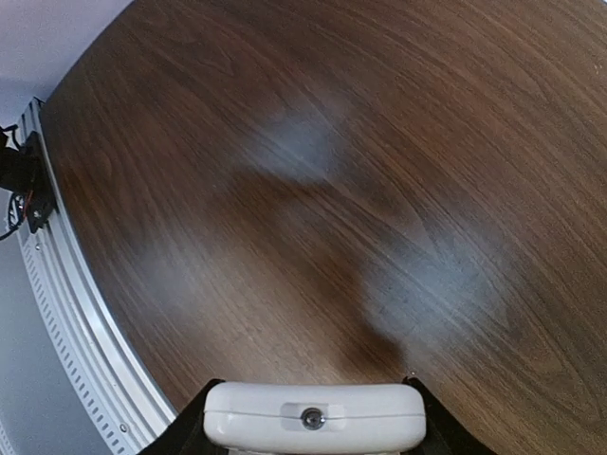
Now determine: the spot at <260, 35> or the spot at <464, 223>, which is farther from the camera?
the spot at <260, 35>
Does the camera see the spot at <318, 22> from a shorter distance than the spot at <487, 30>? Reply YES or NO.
NO
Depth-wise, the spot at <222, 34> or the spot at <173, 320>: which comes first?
the spot at <173, 320>
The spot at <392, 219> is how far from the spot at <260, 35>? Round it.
10 in
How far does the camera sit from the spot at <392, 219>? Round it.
10 in
